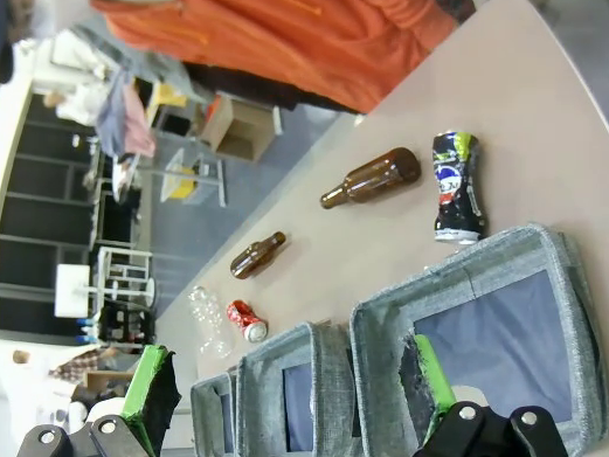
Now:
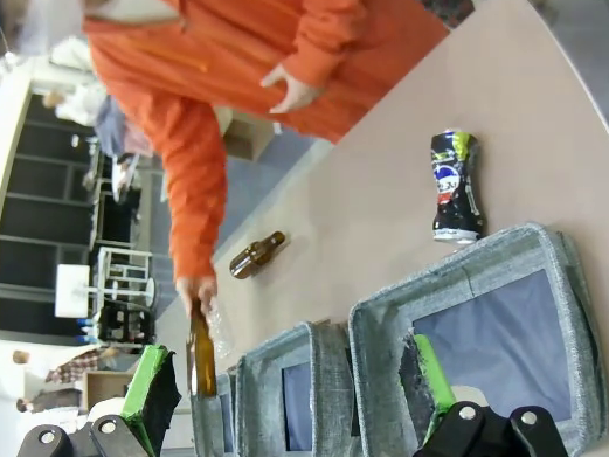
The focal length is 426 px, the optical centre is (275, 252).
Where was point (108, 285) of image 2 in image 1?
[108, 285]
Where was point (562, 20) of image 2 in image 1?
[564, 21]
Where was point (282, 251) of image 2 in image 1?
[283, 252]
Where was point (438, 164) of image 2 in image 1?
[440, 164]
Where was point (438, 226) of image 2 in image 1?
[440, 226]
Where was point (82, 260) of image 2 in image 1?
[82, 259]
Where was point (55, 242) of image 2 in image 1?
[55, 242]
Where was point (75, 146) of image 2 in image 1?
[76, 146]
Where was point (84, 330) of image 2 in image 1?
[84, 330]
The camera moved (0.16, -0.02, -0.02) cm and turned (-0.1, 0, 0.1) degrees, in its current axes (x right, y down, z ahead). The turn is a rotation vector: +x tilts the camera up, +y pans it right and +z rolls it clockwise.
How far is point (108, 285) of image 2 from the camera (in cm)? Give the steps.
In image 1: (108, 285)
Lens distortion: too large to triangulate
Depth by eye ≈ 442.2 cm
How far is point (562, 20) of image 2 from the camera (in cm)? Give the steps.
In image 1: (564, 21)
Lens distortion: too large to triangulate
Depth by eye ≈ 113.8 cm
